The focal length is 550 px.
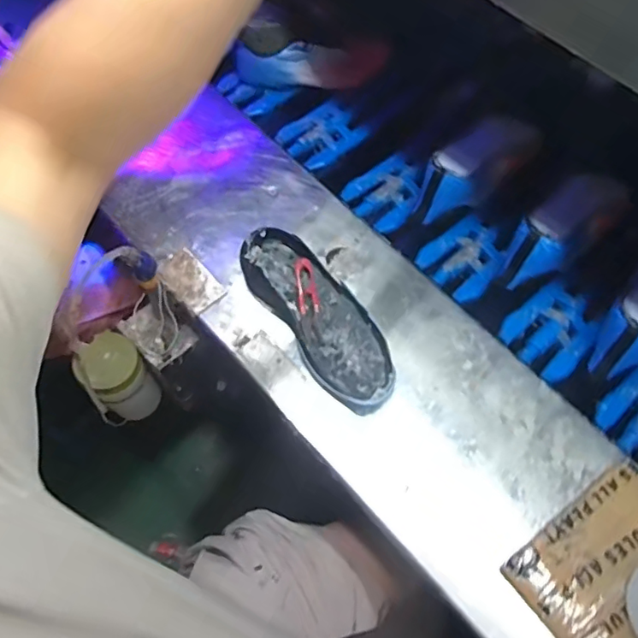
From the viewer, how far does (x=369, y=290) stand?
2.194ft

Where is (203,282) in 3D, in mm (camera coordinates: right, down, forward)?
(-139, -44, 666)

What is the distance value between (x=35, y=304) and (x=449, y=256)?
54.6 cm

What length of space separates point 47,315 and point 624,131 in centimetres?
89.2

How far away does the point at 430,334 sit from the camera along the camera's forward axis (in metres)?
0.639

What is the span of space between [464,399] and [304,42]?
554 mm

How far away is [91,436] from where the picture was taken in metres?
1.455

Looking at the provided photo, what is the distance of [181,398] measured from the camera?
0.804 meters

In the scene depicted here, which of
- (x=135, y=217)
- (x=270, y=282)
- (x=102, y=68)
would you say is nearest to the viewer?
(x=102, y=68)

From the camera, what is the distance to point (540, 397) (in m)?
0.610

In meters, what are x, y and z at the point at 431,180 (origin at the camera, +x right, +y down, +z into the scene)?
(0.141, -0.174, 0.690)

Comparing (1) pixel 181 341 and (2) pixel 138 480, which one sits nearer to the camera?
(1) pixel 181 341

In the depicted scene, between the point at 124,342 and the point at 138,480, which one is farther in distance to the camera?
the point at 138,480

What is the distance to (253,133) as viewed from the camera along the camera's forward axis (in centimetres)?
77.5

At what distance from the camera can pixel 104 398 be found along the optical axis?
68.1 centimetres

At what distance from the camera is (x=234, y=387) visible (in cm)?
76.7

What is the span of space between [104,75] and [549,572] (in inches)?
21.69

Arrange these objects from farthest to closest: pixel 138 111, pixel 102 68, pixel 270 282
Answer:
1. pixel 270 282
2. pixel 138 111
3. pixel 102 68

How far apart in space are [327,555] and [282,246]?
38.6cm

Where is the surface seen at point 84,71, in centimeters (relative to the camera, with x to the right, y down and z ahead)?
(-12.6, -13.3, 29.6)

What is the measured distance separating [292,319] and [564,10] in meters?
0.638

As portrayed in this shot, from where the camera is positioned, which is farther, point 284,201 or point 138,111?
point 284,201

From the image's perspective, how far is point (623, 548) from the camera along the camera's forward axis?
1.743ft
